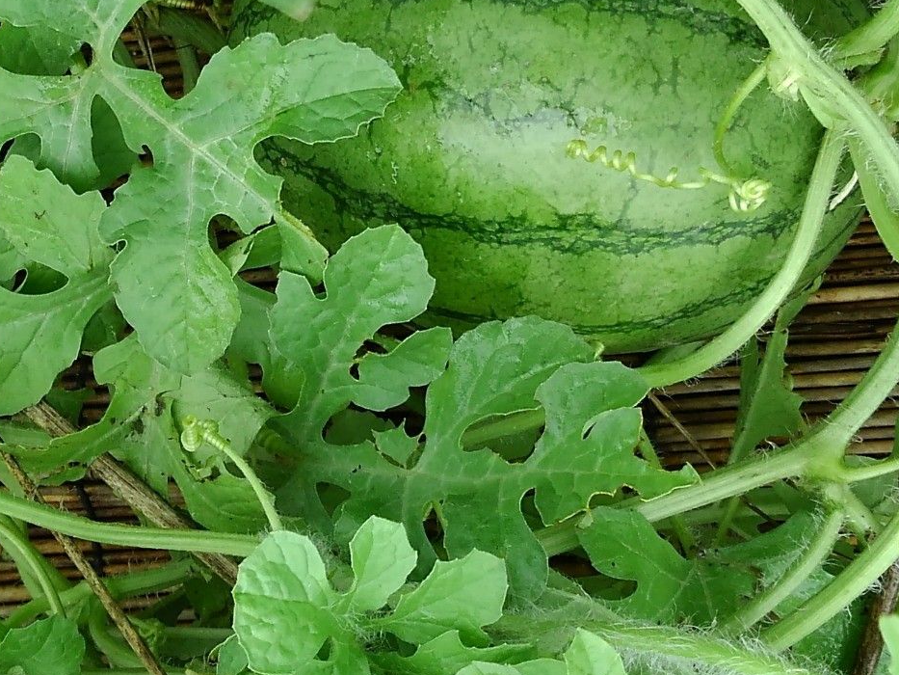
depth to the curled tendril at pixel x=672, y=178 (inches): 31
